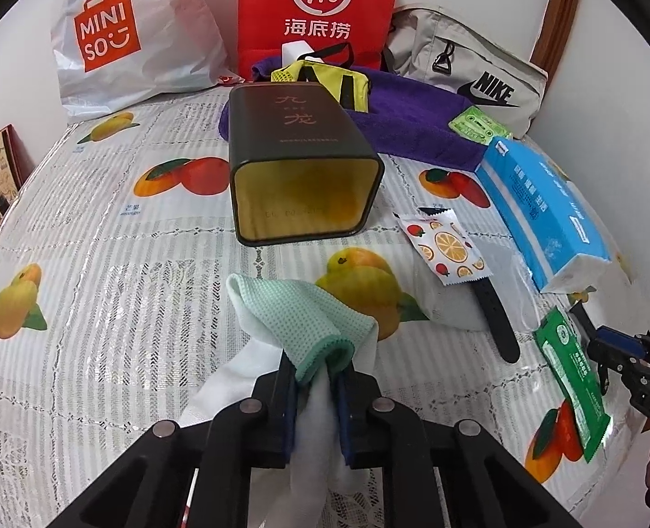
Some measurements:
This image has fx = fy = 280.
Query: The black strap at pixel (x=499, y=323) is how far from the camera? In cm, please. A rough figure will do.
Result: 16 cm, roughly.
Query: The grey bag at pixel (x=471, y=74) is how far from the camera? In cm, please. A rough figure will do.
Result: 34 cm, roughly.
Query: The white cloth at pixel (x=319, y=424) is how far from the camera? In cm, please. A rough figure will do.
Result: 9 cm, roughly.
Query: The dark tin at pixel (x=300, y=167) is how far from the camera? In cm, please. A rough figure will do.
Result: 13 cm, roughly.
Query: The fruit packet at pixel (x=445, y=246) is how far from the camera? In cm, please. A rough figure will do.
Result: 18 cm, roughly.
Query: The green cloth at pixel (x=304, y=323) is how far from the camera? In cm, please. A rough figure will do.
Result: 10 cm, roughly.
